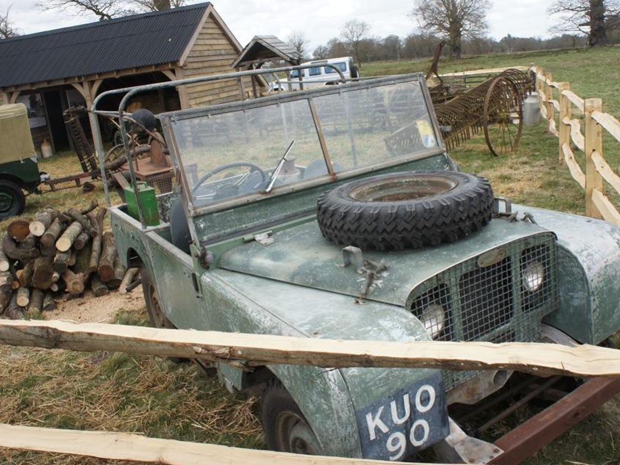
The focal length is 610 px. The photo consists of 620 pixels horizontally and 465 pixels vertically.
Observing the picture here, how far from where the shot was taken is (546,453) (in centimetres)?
307

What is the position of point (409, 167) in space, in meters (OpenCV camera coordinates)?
(0.68, -0.44, 4.11)

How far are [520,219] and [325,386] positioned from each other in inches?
61.3

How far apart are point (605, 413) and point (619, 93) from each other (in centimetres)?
1530

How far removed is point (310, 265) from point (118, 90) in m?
2.28

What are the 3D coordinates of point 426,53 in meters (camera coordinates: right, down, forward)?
(7.99, -12.31, 41.41)

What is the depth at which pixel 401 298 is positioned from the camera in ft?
8.18

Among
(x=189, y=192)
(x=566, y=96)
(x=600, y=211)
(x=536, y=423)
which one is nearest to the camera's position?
(x=536, y=423)

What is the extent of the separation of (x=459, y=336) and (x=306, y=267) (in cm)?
80

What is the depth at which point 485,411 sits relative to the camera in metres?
3.39

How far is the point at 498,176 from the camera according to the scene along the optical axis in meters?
9.31

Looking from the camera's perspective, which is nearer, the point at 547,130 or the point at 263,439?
the point at 263,439

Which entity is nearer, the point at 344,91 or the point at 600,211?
the point at 344,91

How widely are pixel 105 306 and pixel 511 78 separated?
846cm

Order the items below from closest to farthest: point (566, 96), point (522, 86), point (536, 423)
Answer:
point (536, 423) < point (566, 96) < point (522, 86)

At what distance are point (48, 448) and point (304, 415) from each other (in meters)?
1.12

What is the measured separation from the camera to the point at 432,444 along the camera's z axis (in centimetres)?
236

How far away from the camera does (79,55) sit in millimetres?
20201

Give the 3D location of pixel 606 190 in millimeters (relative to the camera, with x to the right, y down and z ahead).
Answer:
(3796, -535, 7649)

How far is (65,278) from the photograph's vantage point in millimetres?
6917

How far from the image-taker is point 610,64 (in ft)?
77.0

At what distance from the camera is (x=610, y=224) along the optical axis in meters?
3.25

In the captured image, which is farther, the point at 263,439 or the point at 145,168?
the point at 145,168
